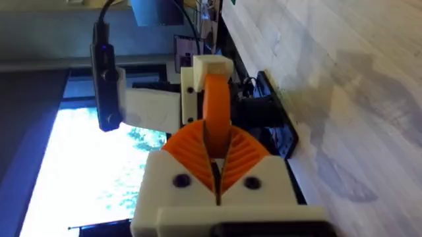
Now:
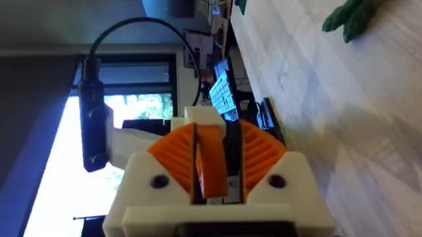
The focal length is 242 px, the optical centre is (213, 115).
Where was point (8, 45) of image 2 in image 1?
out of view
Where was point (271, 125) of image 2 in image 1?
[268, 92]
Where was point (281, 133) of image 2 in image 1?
[278, 97]
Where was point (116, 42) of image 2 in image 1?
hidden
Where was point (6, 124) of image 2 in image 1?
out of view
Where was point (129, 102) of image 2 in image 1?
hidden
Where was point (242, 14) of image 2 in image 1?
[233, 3]
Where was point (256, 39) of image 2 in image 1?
[249, 21]
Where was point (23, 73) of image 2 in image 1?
[11, 88]
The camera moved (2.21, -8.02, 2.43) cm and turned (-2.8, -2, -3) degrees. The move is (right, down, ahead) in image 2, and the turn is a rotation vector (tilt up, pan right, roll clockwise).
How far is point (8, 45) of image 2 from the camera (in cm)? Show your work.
Match in image 1: out of view, so can't triangulate
Estimated depth ≈ 339.1 cm
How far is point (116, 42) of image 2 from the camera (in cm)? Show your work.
Match in image 1: hidden, so can't triangulate
Estimated depth ≈ 368.4 cm
